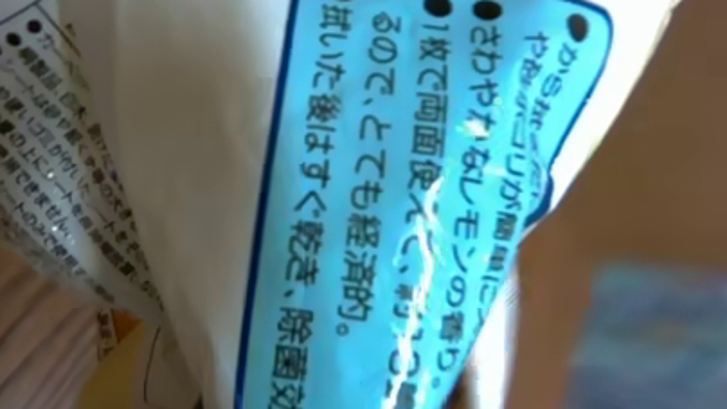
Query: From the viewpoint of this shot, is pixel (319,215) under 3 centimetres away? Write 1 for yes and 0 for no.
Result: 0
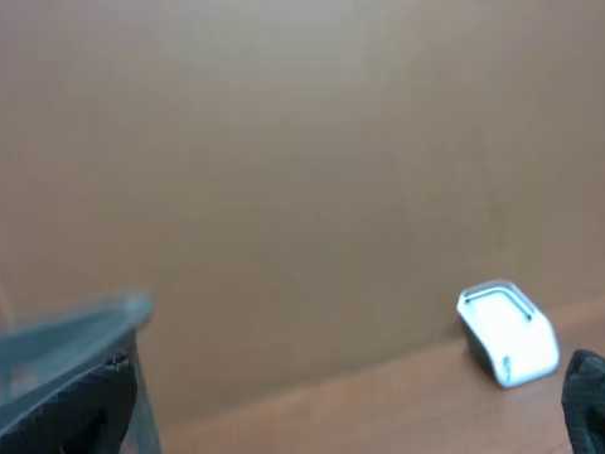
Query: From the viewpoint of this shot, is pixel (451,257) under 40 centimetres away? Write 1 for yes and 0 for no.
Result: 0
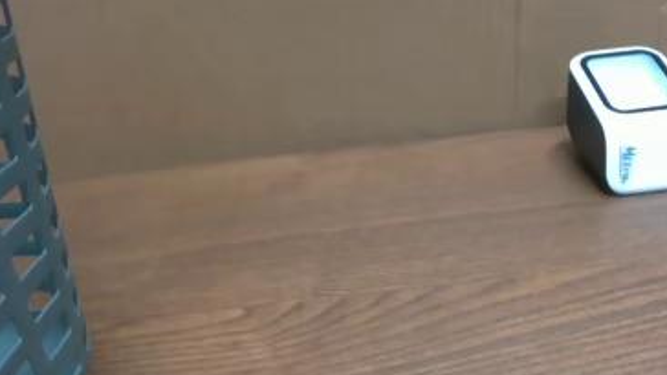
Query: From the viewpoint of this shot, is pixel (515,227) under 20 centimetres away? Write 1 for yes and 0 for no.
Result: 0
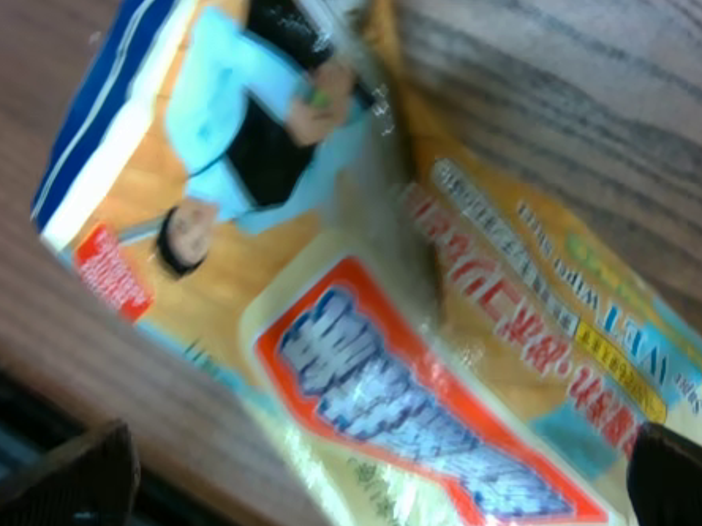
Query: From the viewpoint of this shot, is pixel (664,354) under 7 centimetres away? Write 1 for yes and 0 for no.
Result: 0
